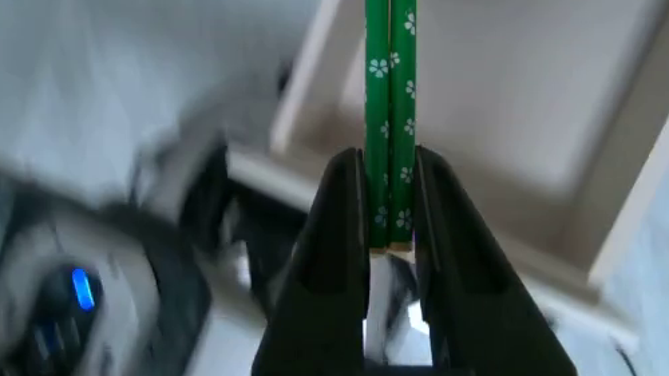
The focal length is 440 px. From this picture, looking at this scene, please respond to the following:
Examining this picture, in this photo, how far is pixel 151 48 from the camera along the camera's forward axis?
1.053 metres

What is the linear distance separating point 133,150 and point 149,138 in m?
0.064

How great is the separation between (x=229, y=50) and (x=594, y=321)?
0.891 m

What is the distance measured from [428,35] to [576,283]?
320mm

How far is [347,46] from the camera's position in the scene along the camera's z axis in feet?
1.618

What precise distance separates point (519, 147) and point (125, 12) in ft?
3.208

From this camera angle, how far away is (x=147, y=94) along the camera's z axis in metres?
1.082

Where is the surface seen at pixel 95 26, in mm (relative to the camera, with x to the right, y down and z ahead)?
(-587, -400, 1086)

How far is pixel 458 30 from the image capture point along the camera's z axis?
0.514 meters

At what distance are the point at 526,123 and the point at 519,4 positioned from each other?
141mm

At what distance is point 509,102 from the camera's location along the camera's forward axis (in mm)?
510

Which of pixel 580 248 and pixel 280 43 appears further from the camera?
pixel 280 43

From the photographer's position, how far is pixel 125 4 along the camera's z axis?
1049 mm

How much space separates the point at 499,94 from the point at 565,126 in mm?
84

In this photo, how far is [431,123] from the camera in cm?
53.3

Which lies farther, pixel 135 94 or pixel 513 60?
pixel 135 94

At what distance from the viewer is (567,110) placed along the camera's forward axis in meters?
0.496

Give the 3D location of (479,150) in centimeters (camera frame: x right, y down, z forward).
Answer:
(17.8, -4.6, 52.3)

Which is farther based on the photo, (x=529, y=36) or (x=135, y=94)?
(x=135, y=94)

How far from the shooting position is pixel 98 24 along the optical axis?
3.553 ft

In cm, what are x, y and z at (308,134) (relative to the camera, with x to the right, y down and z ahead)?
(-2.9, -6.2, 50.3)
